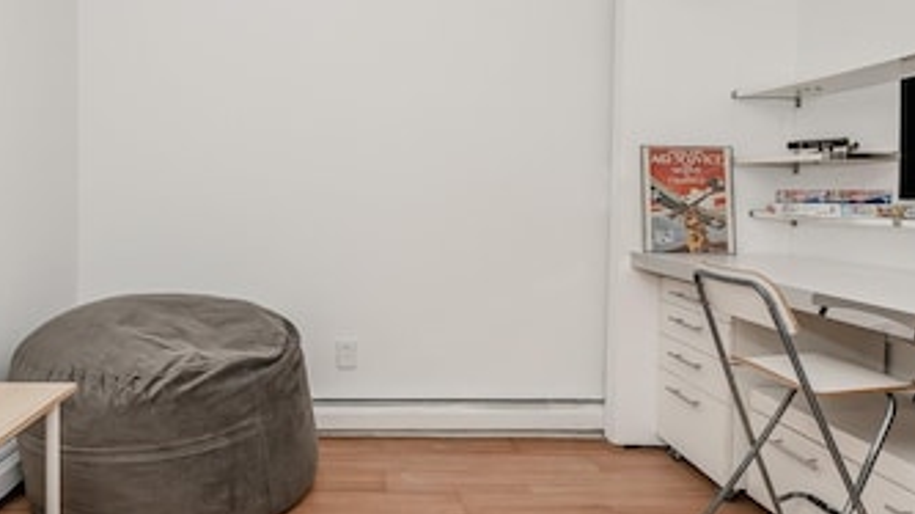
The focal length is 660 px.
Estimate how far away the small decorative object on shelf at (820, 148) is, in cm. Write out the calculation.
Edges: (785, 148), (860, 148)
Real size ≈ 29.5 cm
Size in pixels = 860 − 785 = 75 px
Distance from the camera = focal length × real size / size in pixels = 660 × 29.5 / 75 = 259.6 cm
